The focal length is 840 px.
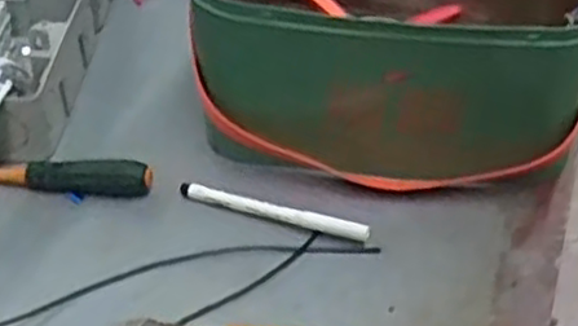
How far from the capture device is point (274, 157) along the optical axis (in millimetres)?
640

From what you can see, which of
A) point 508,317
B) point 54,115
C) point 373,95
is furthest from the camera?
point 54,115

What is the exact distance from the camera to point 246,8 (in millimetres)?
568

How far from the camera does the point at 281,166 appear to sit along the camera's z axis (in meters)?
0.64

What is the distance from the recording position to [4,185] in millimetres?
621

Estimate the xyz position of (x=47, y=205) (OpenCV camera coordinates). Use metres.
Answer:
(-0.168, 0.029, 0.611)

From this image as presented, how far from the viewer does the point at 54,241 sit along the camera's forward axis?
1.965ft

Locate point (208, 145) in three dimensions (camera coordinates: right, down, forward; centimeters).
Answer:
(-6.1, -1.4, 65.6)

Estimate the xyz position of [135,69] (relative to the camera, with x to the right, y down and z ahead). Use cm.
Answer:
(-13.2, -8.1, 74.4)

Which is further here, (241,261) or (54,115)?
(54,115)

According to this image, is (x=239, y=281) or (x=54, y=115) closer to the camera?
(x=239, y=281)

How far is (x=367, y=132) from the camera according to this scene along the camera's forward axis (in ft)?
2.02

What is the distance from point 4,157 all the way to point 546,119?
0.40 meters

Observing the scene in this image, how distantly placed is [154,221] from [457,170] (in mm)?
226

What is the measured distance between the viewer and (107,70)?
0.74 meters

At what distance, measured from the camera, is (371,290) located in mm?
547

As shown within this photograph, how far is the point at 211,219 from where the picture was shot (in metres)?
0.60

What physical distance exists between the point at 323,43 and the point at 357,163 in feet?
0.36

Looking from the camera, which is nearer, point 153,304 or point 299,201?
point 153,304

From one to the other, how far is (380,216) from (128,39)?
0.31 m

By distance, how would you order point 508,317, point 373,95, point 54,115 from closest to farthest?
point 508,317 → point 373,95 → point 54,115

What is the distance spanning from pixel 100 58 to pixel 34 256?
0.22 m

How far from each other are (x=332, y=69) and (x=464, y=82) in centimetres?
9.3
